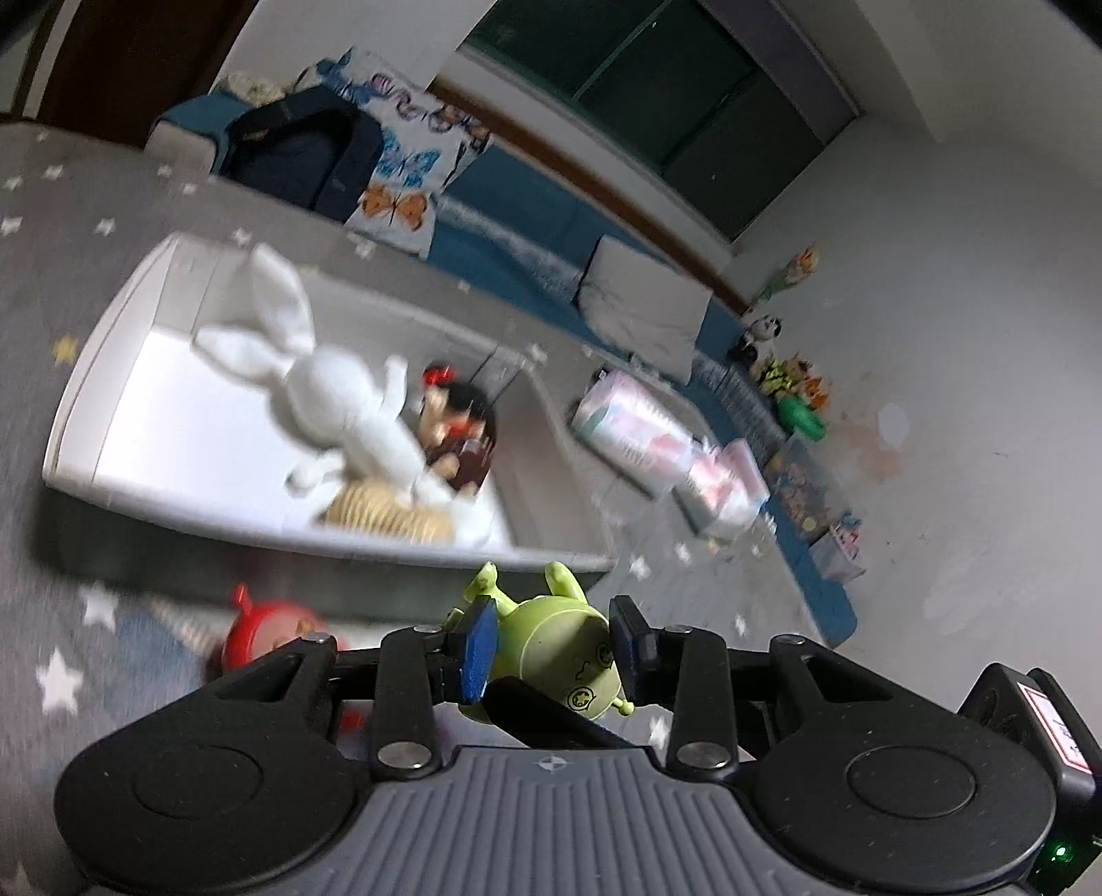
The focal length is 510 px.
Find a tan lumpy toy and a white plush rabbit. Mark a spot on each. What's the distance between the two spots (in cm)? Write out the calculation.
Tan lumpy toy: pixel (365, 505), depth ≈ 23.8 cm
White plush rabbit: pixel (338, 406), depth ≈ 26.6 cm
Difference across the image ≈ 6.1 cm
Depth difference = 26.6 - 23.8 = 2.8 cm
Total distance = sqrt(difference across the image^2 + depth difference^2) = sqrt(6.1^2 + 2.8^2) = 6.7 cm
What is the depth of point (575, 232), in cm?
186.6
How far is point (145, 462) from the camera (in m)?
0.20
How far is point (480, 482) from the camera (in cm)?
32.2
